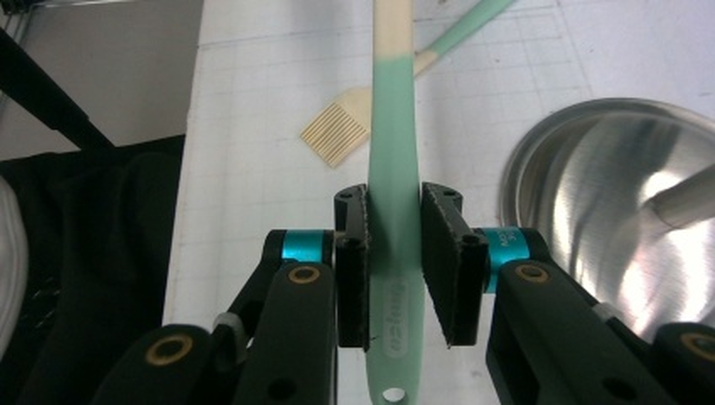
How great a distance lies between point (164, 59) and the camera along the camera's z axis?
1.038m

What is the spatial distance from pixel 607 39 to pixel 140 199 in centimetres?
39.4

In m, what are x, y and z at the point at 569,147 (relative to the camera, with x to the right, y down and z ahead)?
(0.116, -0.030, 0.199)

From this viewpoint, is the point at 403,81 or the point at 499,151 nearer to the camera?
the point at 403,81

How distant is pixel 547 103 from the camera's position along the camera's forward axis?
0.705 feet

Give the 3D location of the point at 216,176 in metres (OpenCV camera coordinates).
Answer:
(-0.082, -0.015, 0.213)

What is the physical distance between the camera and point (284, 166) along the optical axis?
213 mm

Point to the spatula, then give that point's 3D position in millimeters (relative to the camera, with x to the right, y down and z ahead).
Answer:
[392,118], at (10, -24, 104)

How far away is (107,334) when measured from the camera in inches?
11.13

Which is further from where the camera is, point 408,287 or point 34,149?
point 34,149

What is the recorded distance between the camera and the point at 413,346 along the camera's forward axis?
0.101m

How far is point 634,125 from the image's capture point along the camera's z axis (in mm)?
201

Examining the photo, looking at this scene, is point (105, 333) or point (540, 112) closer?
point (540, 112)

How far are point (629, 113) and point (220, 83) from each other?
246mm

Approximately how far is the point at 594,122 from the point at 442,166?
88 mm

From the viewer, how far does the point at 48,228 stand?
1.088ft

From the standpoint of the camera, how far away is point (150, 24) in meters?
1.091

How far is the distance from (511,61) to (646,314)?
156 mm
